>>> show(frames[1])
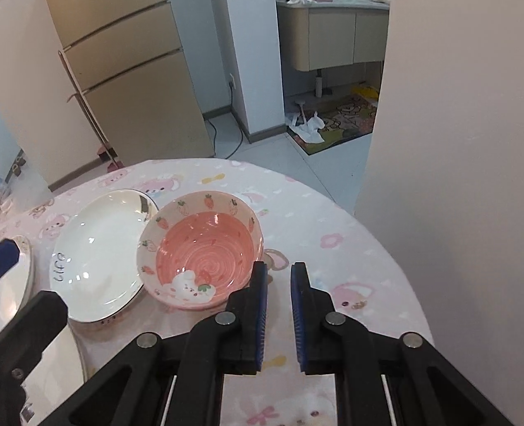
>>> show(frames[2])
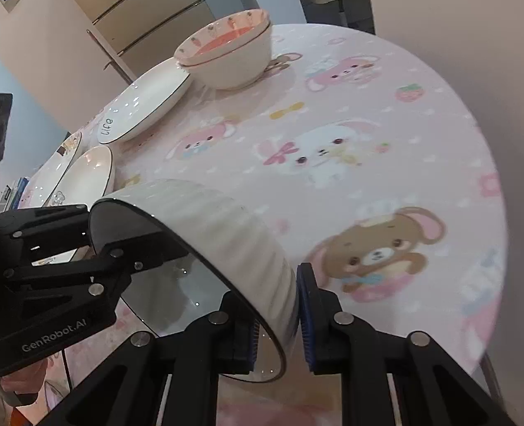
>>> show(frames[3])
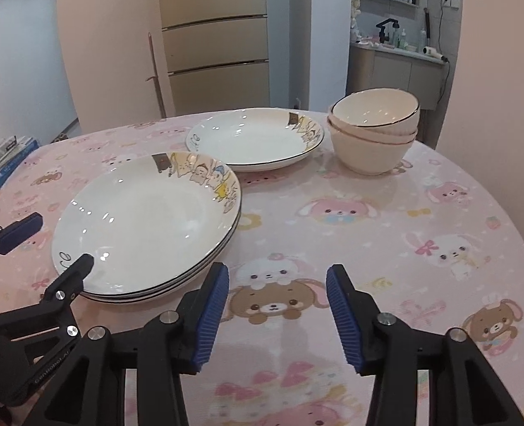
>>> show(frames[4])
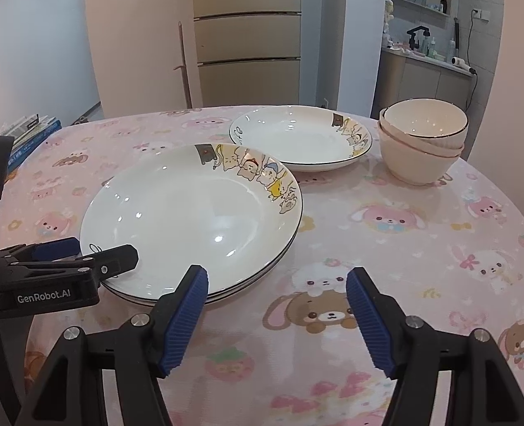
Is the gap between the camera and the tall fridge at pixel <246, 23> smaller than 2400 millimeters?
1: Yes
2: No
1
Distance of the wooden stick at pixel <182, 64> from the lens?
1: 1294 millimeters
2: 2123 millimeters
1
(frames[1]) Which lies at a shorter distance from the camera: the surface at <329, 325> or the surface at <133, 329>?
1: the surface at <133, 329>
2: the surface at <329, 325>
2
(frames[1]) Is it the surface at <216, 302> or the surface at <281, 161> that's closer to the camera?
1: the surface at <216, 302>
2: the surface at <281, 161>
1
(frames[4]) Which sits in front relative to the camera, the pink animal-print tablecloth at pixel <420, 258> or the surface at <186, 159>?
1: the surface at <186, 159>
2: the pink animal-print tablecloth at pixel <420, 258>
2
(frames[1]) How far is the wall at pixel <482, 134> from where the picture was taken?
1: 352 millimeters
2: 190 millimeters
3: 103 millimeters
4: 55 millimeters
2
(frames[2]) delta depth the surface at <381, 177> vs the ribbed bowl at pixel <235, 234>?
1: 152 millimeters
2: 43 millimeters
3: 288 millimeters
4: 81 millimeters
4
